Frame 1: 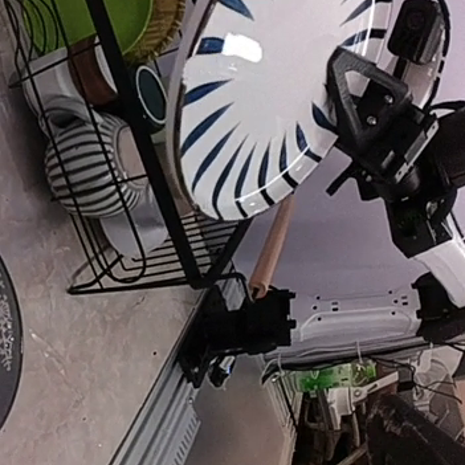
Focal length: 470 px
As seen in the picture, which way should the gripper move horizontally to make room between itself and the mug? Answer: right
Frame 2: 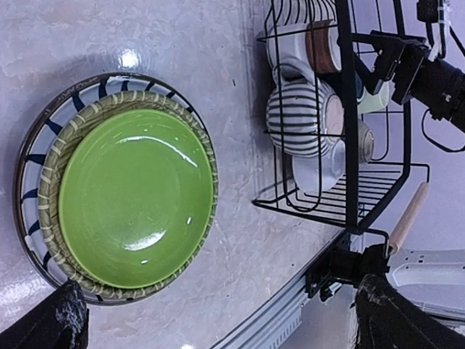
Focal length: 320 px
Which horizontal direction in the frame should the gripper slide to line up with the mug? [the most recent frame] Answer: right
